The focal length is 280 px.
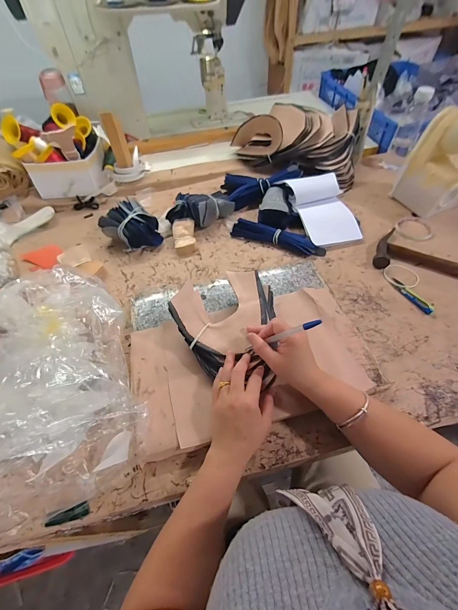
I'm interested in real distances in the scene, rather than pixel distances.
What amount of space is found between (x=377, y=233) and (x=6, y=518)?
87.8 centimetres

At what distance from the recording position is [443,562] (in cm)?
20.7

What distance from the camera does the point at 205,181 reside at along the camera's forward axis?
825 millimetres

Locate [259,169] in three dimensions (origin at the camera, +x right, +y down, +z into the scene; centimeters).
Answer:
(9.3, -42.1, 86.9)

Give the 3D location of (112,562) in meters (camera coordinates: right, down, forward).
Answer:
(-0.382, 0.843, 0.918)

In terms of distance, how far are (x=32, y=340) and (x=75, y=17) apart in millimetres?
824

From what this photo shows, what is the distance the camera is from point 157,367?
0.477 m

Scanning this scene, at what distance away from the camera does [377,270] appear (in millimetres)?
613

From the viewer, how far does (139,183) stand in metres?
0.797

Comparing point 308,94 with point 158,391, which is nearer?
point 158,391

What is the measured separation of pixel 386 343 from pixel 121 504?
49.7cm

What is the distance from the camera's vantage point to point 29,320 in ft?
1.535

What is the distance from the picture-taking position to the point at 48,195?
75.9 centimetres

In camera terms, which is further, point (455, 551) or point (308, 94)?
point (308, 94)

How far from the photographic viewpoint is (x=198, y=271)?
63.5cm

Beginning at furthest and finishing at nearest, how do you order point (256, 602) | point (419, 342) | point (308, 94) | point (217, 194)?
point (308, 94)
point (217, 194)
point (419, 342)
point (256, 602)

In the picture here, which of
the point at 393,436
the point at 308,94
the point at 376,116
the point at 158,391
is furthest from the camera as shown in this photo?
the point at 308,94

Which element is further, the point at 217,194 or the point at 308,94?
the point at 308,94

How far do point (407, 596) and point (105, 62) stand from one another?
1.157 meters

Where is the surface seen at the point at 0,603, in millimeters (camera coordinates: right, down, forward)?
(-672, 878, 825)

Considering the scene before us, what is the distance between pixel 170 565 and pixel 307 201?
2.364 ft

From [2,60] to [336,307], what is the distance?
49.32 inches

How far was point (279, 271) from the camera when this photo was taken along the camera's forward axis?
604 mm
